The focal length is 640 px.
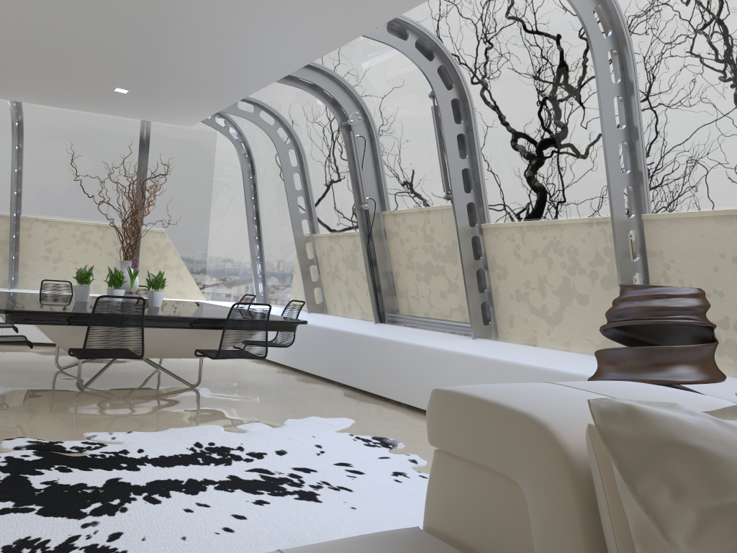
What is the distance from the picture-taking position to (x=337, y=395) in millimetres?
6417

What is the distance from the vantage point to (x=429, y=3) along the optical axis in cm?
476

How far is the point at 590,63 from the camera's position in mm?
4424

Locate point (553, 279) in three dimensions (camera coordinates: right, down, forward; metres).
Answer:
(1.46, 0.02, 5.04)

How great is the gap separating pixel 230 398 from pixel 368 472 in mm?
2412

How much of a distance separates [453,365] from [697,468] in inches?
170

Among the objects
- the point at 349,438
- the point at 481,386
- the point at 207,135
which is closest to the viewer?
the point at 481,386

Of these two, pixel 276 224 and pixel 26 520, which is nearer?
pixel 26 520

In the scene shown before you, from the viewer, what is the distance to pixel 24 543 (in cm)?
248

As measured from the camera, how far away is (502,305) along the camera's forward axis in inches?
220

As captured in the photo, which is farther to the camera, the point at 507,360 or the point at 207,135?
the point at 207,135

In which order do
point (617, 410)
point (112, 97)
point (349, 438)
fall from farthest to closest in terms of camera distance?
1. point (112, 97)
2. point (349, 438)
3. point (617, 410)

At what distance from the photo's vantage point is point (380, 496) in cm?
336

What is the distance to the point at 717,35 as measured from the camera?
3715 millimetres

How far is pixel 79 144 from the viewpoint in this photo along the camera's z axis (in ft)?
28.1

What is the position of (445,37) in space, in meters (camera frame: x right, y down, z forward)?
(0.62, -1.92, 5.14)

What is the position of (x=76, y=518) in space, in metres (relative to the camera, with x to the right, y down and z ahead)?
(-1.26, 1.05, 2.76)

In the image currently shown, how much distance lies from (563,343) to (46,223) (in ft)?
23.1

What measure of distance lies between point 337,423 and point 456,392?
350 cm

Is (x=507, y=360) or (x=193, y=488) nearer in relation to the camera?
(x=193, y=488)

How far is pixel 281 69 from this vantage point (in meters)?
5.44

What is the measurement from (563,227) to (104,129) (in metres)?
6.44

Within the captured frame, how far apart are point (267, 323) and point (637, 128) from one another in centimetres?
311
